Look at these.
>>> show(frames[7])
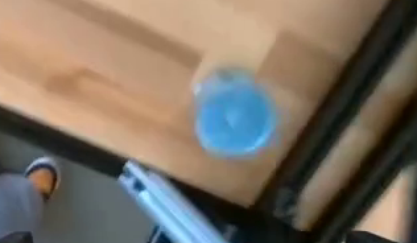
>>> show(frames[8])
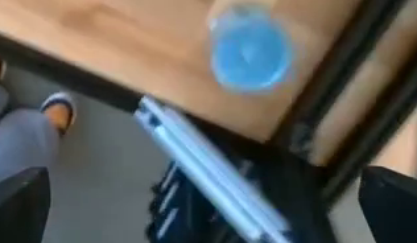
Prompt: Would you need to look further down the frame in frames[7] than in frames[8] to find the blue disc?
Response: yes

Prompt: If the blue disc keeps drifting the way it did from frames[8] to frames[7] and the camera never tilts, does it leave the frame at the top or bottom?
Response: bottom

